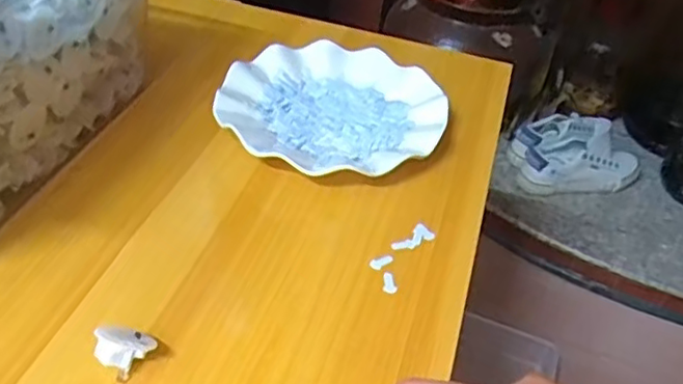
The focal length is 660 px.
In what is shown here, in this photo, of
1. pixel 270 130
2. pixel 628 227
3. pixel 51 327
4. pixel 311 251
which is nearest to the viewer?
pixel 51 327

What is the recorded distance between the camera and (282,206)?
1.577 feet

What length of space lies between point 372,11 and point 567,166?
1.572ft

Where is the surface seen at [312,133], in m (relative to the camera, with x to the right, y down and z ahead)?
(-0.023, -0.048, 0.539)

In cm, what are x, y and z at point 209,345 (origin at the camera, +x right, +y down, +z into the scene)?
(-7.7, 8.9, 38.3)

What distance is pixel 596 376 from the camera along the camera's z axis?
101.5cm

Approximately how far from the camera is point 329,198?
1.606 feet

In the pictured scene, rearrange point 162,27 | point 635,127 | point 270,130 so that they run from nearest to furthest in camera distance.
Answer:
point 270,130 → point 162,27 → point 635,127

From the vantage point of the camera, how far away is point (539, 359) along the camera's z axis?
3.283 ft

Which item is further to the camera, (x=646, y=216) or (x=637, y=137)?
(x=637, y=137)

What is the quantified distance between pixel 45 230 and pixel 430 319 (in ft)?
0.845

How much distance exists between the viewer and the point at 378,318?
1.352 feet

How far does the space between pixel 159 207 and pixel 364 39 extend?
327 millimetres

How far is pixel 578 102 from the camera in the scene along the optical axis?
1434 millimetres

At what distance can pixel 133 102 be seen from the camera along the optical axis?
54.7cm

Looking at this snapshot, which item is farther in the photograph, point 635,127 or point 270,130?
point 635,127

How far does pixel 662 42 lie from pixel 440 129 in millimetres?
999

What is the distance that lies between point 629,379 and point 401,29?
0.731 metres

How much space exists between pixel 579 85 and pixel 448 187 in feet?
3.421

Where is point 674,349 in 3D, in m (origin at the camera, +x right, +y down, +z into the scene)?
(0.536, 0.253, 1.066)

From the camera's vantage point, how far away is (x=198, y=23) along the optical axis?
0.673m

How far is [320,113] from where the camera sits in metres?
0.563

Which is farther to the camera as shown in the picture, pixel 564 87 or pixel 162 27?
pixel 564 87
